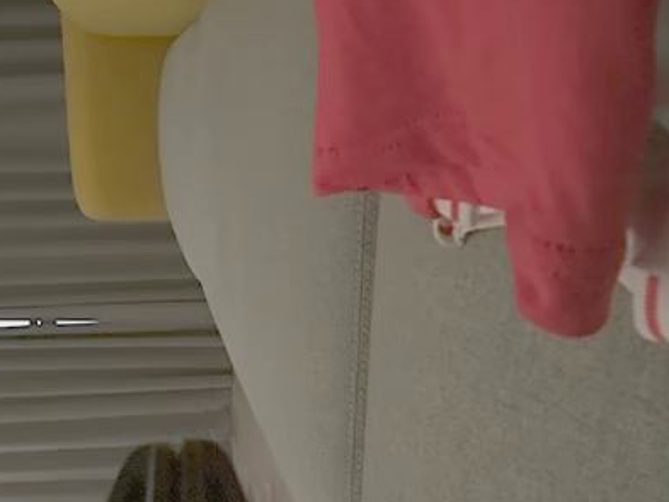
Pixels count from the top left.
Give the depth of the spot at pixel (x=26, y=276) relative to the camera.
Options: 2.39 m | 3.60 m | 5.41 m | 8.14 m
3.60 m
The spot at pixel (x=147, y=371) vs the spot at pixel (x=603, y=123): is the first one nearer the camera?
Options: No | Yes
No
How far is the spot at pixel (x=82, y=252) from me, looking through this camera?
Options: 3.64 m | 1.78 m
3.64 m
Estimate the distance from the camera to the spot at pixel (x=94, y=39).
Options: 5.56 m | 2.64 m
2.64 m
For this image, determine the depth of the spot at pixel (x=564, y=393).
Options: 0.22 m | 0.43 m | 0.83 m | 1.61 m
0.22 m
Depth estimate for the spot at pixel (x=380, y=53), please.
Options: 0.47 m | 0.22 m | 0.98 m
0.22 m
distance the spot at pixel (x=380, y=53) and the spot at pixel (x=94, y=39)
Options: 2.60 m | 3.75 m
2.60 m
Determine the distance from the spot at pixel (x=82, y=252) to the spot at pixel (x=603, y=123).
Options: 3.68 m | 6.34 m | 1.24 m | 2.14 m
3.68 m
